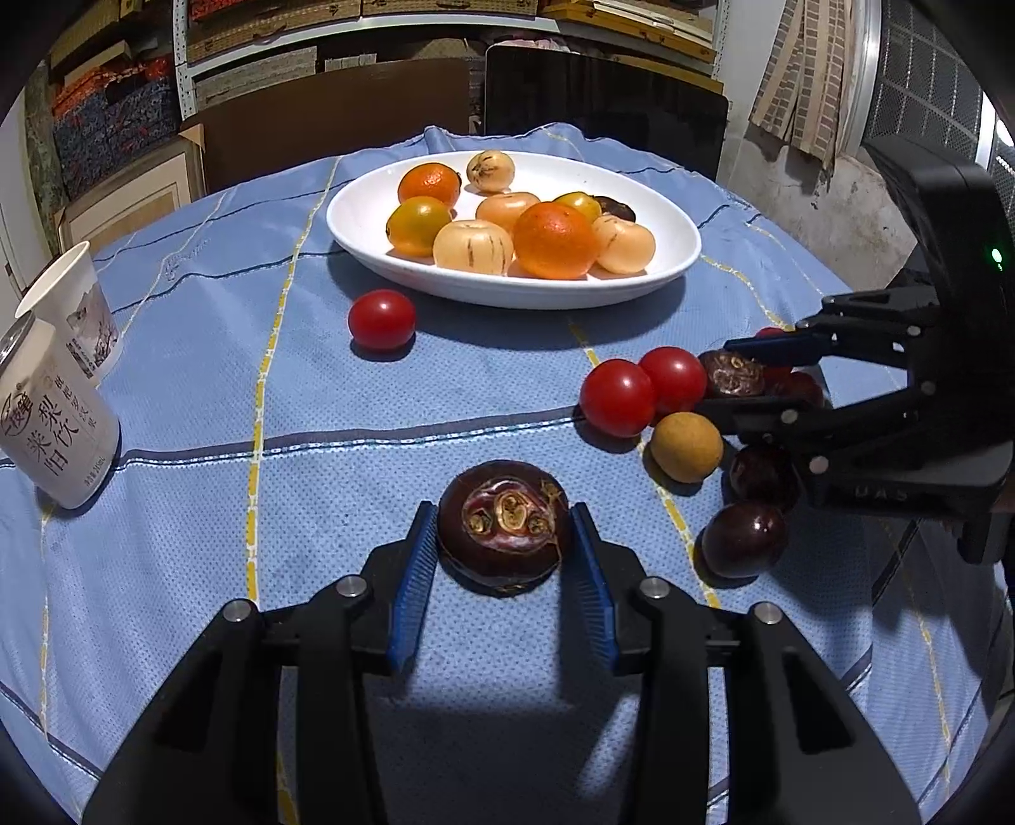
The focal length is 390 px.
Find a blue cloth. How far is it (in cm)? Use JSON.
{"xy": [505, 723], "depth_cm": 9.0}
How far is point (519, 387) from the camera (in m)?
0.17
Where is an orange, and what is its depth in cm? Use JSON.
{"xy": [555, 238], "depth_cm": 18.2}
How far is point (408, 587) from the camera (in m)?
0.08
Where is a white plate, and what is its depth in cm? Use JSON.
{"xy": [361, 210], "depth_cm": 23.7}
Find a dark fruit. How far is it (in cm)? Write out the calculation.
Position in the image: (502, 516)
Opposite edges: (437, 528), (570, 528)
Size in pixels = 570 - 437 = 133 px
Real size ~ 3.9 cm
Depth = focal length * real size / size in pixels = 390 * 3.9 / 133 = 11.4 cm
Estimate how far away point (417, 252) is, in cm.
20.5
